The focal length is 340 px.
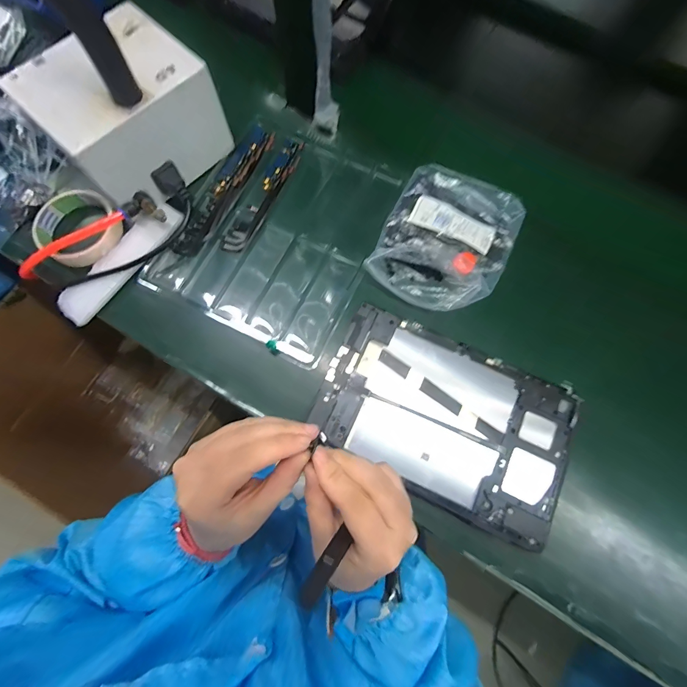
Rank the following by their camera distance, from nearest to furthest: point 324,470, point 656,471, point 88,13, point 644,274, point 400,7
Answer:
point 324,470, point 88,13, point 656,471, point 644,274, point 400,7

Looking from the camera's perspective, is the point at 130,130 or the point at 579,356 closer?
the point at 130,130

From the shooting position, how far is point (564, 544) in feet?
1.100

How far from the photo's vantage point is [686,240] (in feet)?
1.505

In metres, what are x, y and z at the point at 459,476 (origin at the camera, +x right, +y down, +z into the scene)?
(0.108, 0.124, 0.319)

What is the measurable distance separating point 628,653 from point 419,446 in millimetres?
252

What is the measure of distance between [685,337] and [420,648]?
1.506 ft

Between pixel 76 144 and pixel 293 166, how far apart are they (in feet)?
0.725

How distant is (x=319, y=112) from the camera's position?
42.4 cm

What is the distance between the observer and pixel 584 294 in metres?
0.539

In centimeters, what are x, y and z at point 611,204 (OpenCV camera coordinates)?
(43.0, -22.3, 55.0)

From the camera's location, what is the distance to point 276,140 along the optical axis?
0.440m

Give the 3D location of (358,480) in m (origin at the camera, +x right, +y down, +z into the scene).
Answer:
(0.009, 0.083, 0.207)

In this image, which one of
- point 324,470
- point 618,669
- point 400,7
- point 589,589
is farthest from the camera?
point 400,7

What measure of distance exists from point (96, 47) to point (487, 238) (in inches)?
16.09

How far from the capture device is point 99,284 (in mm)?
372

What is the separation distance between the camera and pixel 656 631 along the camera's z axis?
316 mm

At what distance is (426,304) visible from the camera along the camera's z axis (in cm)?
38.5

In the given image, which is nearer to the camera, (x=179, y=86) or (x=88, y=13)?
(x=88, y=13)

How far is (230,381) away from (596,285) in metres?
0.553

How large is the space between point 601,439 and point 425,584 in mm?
314

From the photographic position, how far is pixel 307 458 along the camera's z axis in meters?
0.209
